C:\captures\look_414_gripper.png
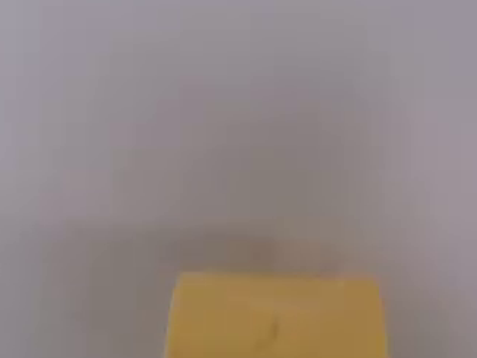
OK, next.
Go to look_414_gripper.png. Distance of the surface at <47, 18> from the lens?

About 11.3 centimetres.

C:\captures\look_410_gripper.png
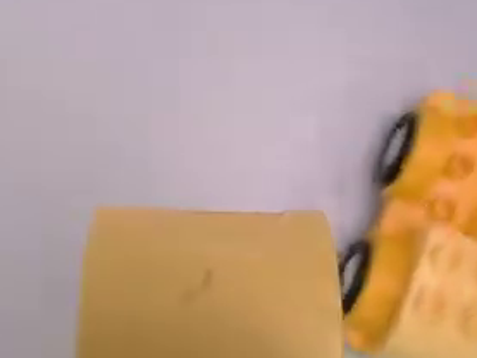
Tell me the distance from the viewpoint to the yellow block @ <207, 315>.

About 8.0 centimetres.

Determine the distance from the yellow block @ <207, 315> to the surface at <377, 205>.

About 18.4 centimetres.

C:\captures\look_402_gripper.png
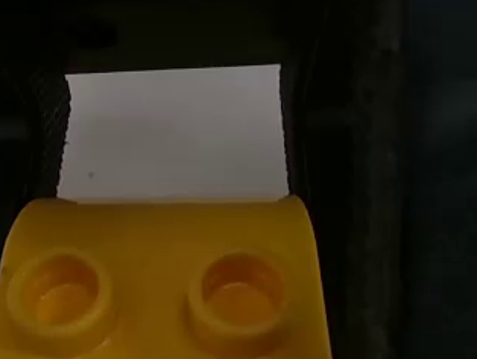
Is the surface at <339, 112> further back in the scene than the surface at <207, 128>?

No.

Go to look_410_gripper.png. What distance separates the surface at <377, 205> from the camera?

About 25.5 centimetres.

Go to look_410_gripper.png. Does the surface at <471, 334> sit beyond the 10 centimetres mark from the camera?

Yes.

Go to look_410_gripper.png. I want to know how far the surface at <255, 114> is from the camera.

About 25.5 centimetres.

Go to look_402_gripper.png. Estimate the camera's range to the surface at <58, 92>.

About 9.3 centimetres.

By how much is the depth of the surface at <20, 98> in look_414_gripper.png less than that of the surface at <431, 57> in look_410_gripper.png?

14.6 centimetres.

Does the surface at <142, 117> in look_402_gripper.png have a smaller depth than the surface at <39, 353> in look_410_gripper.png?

Yes.

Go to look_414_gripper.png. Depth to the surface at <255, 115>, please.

About 11.1 centimetres.

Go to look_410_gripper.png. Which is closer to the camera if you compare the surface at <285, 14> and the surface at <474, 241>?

The surface at <474, 241>.

